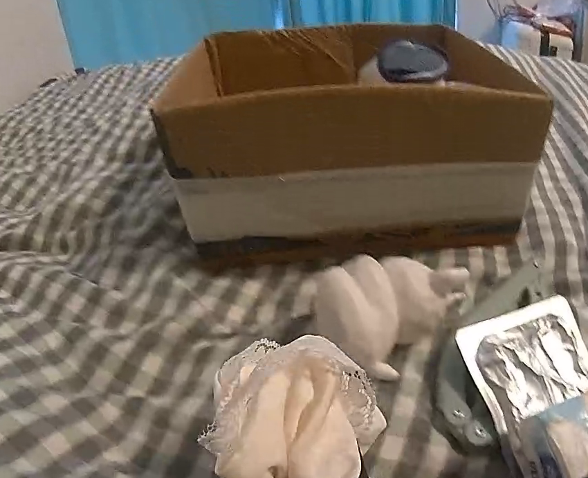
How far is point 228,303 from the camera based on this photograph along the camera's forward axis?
23.2cm

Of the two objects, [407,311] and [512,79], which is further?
[512,79]

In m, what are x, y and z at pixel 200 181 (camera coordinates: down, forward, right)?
(-0.030, 0.213, -0.047)

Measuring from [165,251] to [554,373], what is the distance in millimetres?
222

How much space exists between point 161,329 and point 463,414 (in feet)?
0.48

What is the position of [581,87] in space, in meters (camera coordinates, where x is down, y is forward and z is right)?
(-0.220, 0.436, 0.360)

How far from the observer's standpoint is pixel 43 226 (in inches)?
11.50

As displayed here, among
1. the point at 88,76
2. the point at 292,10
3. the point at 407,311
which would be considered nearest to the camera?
the point at 407,311

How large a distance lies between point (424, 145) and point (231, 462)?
17.9 cm

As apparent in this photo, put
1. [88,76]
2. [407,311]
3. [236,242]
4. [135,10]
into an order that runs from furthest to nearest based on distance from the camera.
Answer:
1. [135,10]
2. [88,76]
3. [236,242]
4. [407,311]

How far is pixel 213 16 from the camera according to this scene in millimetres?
1385

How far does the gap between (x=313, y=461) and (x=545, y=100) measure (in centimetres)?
21.2

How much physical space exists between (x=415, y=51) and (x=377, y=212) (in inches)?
3.75

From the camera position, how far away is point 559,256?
9.32 inches

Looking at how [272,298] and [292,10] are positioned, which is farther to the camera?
[292,10]

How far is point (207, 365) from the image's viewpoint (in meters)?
0.19

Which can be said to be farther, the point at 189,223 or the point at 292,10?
the point at 292,10

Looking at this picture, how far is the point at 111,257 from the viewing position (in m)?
0.25

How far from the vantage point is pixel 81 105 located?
0.54 m

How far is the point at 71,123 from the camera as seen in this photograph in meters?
0.49

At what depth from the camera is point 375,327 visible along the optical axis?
16.5 centimetres

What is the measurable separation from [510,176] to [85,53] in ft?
3.19

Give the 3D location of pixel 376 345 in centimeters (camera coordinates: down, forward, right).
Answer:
(4.2, 16.6, 3.3)
